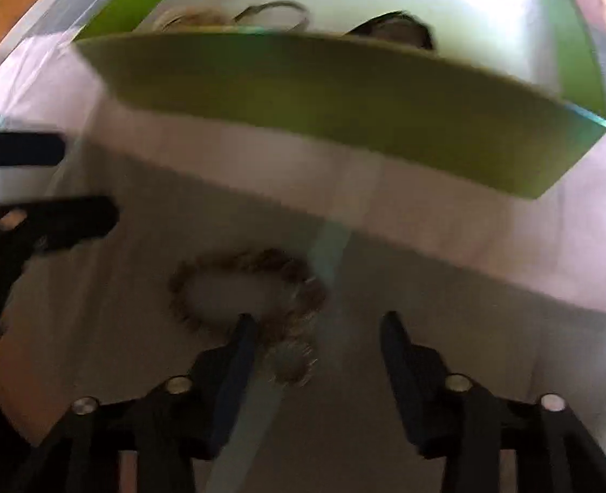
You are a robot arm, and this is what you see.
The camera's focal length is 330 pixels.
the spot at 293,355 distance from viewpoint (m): 0.140
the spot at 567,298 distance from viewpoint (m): 0.127
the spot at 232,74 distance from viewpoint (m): 0.135
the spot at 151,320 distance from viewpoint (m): 0.156
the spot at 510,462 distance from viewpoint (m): 0.110
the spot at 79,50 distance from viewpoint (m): 0.138
